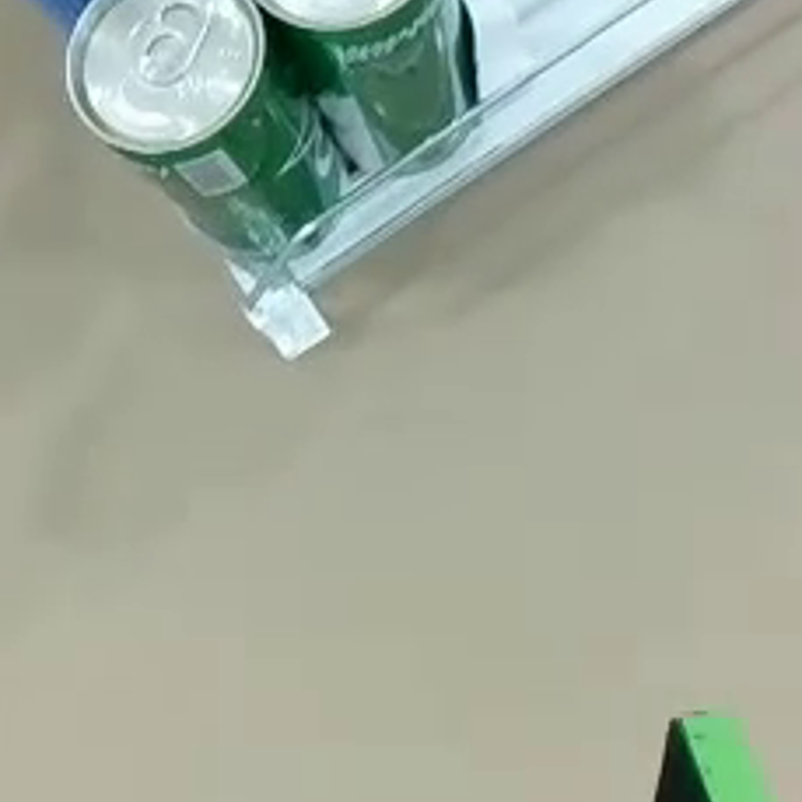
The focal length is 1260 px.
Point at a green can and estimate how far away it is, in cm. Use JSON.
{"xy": [173, 82], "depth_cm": 30.9}
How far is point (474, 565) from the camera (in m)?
0.42
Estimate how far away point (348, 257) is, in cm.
43.0
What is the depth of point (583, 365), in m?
0.42
